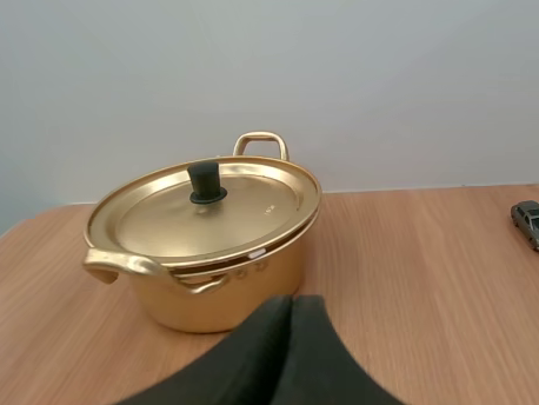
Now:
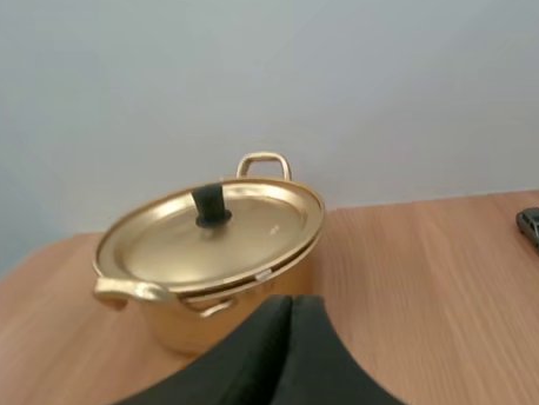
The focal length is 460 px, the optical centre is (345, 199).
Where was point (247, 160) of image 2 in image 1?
[244, 139]
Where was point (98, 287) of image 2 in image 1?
[88, 259]
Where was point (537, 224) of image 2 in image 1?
[531, 217]
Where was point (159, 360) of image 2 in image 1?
[149, 335]
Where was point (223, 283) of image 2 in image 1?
[215, 259]
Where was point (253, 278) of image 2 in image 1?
[246, 256]
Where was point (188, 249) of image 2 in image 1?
[182, 224]
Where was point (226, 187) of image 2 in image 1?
[222, 165]
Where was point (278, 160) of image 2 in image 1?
[275, 140]
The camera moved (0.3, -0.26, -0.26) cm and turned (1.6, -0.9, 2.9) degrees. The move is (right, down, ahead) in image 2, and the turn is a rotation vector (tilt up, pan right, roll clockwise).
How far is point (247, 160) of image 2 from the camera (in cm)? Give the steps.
In image 1: (244, 139)
Lens distortion: small
With the camera's turn undone = (244, 139) rotated by (-1.6, 0.9, -2.9) degrees = (249, 157)
Parallax in y = 157 − 160 = -3 px, too small to triangulate
Depth by eye ≈ 42.9 cm
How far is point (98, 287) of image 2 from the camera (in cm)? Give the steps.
In image 1: (88, 259)
Lens distortion: small
With the camera's turn undone = (88, 259) rotated by (-1.6, 0.9, -2.9) degrees = (100, 284)
Parallax in y = 284 − 287 = -3 px, too small to triangulate
Depth by eye ≈ 26.3 cm
